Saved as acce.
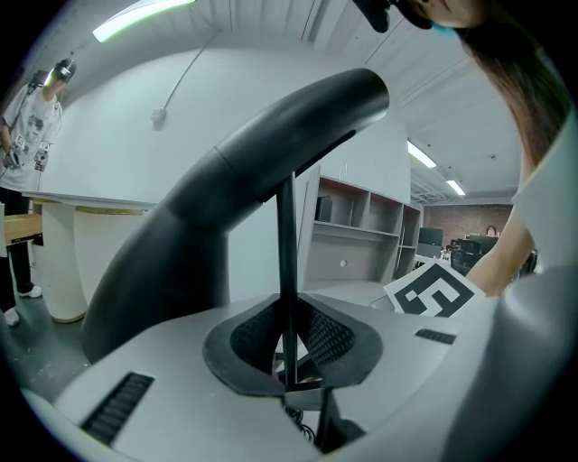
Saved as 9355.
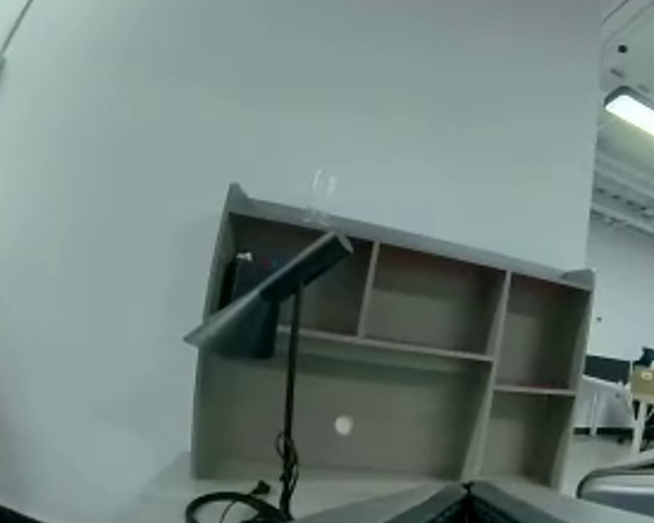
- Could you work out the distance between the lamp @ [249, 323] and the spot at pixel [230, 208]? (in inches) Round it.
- Somewhere around 11 in.
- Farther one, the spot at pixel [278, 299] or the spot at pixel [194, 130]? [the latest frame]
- The farther one is the spot at pixel [194, 130].
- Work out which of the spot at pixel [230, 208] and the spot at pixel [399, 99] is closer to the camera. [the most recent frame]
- That's the spot at pixel [230, 208].
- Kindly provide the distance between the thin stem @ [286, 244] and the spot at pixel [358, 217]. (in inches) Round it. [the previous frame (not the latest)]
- Roughly 30 in in a straight line.
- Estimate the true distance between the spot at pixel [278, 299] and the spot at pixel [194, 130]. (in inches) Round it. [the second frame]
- About 24 in.
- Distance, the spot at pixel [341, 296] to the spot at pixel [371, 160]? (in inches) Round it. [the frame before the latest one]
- Looks like 36 in.
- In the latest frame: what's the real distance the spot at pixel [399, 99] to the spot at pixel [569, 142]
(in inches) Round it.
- Roughly 21 in in a straight line.
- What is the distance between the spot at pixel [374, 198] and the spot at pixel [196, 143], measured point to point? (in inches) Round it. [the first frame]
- Straight line: 43 in.
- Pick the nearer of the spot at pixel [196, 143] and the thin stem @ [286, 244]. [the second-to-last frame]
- The thin stem @ [286, 244] is closer.
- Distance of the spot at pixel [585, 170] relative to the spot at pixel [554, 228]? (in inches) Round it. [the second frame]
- Just about 10 in.
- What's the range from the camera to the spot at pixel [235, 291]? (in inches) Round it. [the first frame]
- The spot at pixel [235, 291] sits about 28 in away.
